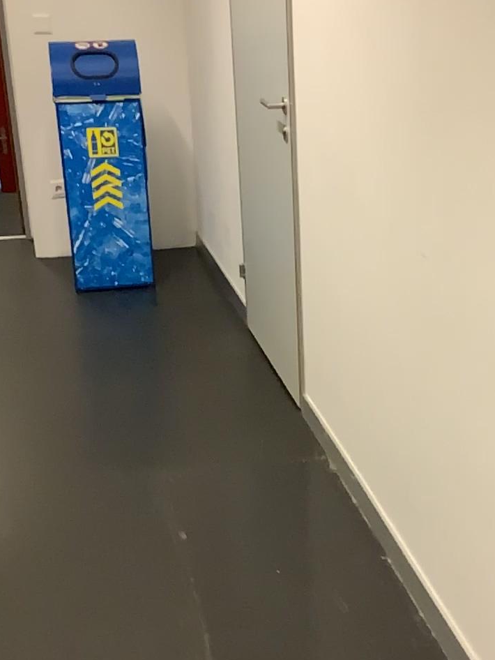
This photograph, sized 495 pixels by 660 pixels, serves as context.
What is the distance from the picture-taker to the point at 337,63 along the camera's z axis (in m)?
2.80

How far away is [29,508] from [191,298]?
1938 mm

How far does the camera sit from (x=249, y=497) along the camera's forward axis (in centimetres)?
316

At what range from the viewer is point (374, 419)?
2815 millimetres

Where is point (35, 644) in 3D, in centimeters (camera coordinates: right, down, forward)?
(-47, 70, 252)

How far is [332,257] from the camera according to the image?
10.0 feet

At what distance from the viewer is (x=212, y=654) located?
246 cm

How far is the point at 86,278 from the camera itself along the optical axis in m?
5.00

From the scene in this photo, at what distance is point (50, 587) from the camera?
275 centimetres

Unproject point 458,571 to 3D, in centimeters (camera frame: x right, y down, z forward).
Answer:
(44, 51, 230)

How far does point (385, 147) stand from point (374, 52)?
0.70 feet

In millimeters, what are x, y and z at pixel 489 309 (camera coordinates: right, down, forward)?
(438, -37, 1978)

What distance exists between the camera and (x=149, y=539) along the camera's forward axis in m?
2.95

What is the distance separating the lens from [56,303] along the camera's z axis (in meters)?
4.98
